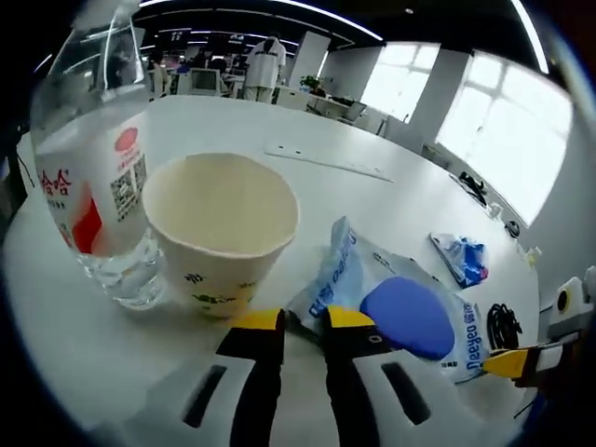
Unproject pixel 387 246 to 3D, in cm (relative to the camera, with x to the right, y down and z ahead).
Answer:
(10.0, 2.9, 21.9)

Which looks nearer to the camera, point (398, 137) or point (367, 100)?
point (398, 137)

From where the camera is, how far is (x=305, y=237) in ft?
0.621

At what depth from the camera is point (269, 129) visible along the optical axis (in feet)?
1.375

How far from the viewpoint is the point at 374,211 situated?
271 millimetres

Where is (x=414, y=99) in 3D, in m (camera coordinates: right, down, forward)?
(1.926, -2.130, 2.527)

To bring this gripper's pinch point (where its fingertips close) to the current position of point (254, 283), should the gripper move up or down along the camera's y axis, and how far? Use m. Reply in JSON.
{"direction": "up", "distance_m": 0.024}

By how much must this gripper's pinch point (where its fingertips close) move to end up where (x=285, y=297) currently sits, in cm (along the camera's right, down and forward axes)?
(-1.1, 0.4, 1.0)

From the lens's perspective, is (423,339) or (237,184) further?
(423,339)

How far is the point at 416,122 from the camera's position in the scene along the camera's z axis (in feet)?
8.282

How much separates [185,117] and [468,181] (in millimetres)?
1807

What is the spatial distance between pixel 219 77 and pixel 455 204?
2436 mm

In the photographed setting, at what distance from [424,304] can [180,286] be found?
191mm

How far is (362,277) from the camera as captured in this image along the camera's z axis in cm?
15.5

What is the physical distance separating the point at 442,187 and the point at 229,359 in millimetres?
812

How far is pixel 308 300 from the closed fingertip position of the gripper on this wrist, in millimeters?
11

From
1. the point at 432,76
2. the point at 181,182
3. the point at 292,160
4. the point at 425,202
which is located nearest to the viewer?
the point at 181,182

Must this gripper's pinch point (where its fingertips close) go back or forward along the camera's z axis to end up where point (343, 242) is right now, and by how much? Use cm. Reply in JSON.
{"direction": "forward", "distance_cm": 2.6}

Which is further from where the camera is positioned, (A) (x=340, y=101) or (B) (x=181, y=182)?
(A) (x=340, y=101)

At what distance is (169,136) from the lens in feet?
0.898

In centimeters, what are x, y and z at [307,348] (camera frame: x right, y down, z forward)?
(0.2, 8.3, 10.9)

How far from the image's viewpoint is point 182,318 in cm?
9.6

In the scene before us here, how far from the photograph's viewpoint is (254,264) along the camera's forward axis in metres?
0.063

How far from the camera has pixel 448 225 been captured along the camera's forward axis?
1.124 ft

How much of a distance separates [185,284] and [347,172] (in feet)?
1.086

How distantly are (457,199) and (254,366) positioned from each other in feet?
2.668

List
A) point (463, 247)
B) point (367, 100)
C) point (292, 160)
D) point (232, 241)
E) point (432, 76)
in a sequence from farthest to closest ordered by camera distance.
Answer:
point (367, 100) → point (432, 76) → point (292, 160) → point (463, 247) → point (232, 241)
